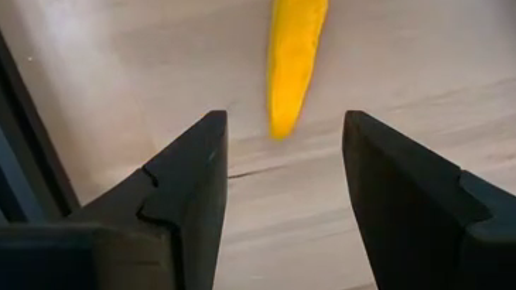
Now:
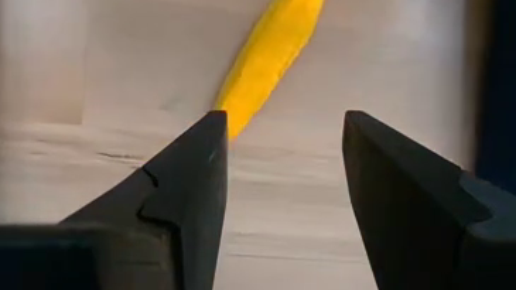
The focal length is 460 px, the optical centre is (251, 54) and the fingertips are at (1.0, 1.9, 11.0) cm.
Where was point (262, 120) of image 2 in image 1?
[321, 92]
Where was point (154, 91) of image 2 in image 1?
[211, 101]
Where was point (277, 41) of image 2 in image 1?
[297, 14]
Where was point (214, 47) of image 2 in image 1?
[247, 42]
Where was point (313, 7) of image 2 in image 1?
out of view
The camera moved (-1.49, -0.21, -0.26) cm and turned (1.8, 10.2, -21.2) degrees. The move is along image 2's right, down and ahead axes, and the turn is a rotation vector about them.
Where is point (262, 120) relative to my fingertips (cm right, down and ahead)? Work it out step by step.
Match in image 1: (321, 92)
Lens distortion: small
With the camera's turn undone = (321, 92) rotated by (-1.8, -10.2, 21.2) degrees = (220, 114)
Shift in x = 220 - 262 = -42 px
Pixels from centre = 220 - 251 = -31 px
Depth = (focal length * move right - pixels from centre * move ahead) / shift = (460 * (-1.49) - (-31) * (-0.26)) / (-42) = (-685.4 - 8.06) / (-42) = -693.46 / (-42) = 16.5 cm
Right of the camera = (x - centre x) * depth / focal length = (262 - 251) * 16.5 / 460 = 0.4 cm
Down from the camera = (y - centre y) * depth / focal length = (120 - 54) * 16.5 / 460 = 2.4 cm
Offset = (right, down, depth) - fingertips = (0.4, 2.4, 16.5) - (1.0, 1.9, 11.0) = (-0.6, 0.5, 5.5) cm
Between the fingers? no
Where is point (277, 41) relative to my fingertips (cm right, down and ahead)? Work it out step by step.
Match in image 1: (297, 14)
Lens distortion: small
With the camera's turn undone = (297, 14) rotated by (-1.8, -10.2, 21.2) degrees = (225, 33)
Shift in x = 225 - 277 = -52 px
Pixels from centre = 225 - 251 = -26 px
Depth = (focal length * move right - pixels from centre * move ahead) / shift = (460 * (-1.49) - (-26) * (-0.26)) / (-52) = (-685.4 - 6.76) / (-52) = -692.16 / (-52) = 13.3 cm
Right of the camera = (x - centre x) * depth / focal length = (277 - 251) * 13.3 / 460 = 0.8 cm
Down from the camera = (y - centre y) * depth / focal length = (41 - 54) * 13.3 / 460 = -0.4 cm
Offset = (right, down, depth) - fingertips = (0.8, -0.4, 13.3) - (1.0, 1.9, 11.0) = (-0.2, -2.3, 2.3) cm
Between the fingers? no
